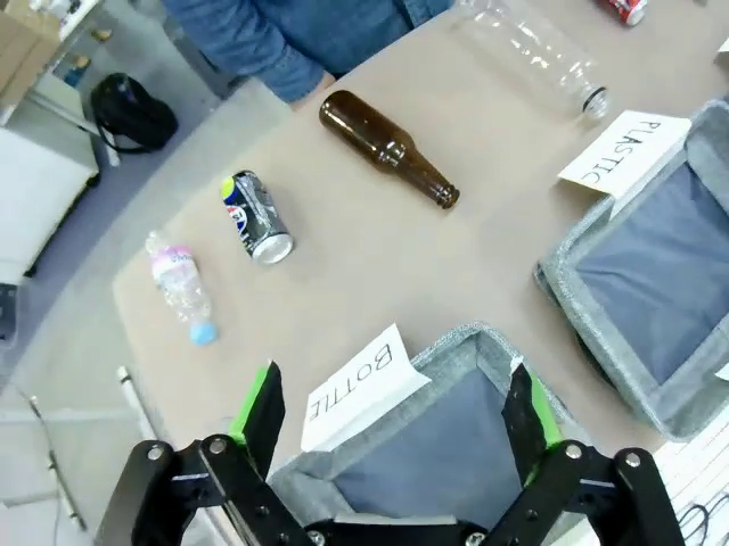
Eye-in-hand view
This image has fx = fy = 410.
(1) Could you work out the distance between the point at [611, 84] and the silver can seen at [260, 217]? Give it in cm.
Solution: 46.0 centimeters
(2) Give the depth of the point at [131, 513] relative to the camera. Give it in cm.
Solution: 6.8 centimeters
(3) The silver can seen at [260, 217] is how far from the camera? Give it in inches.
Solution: 18.1 inches
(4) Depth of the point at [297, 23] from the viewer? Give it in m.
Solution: 0.494 meters
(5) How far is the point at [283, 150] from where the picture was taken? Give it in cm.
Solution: 51.9 centimeters
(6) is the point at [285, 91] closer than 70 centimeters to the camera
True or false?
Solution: true
